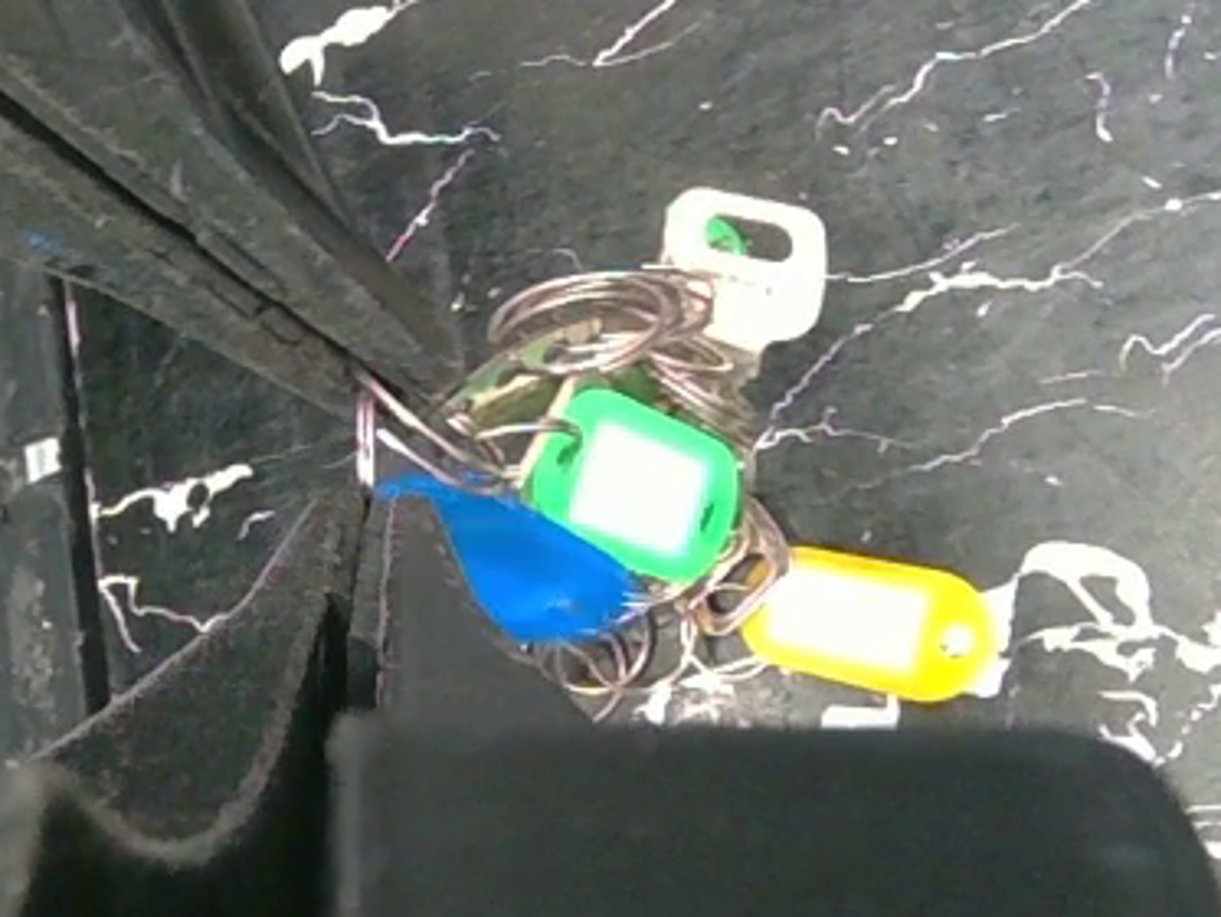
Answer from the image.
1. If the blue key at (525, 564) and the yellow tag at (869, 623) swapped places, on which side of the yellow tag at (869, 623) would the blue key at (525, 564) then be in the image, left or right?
Right
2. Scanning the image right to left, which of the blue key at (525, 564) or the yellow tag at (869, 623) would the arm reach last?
The blue key
